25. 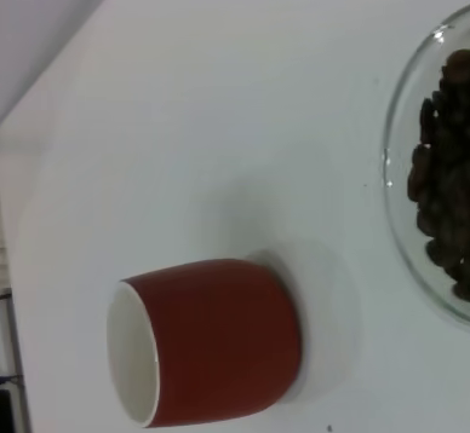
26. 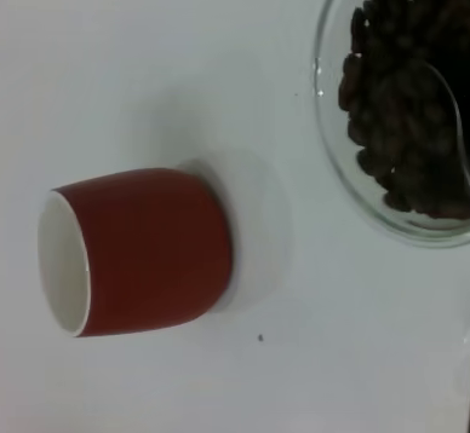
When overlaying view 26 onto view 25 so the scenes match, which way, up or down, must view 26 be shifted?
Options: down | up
down
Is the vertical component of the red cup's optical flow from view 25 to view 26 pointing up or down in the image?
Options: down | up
up
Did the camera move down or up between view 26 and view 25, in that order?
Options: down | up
up
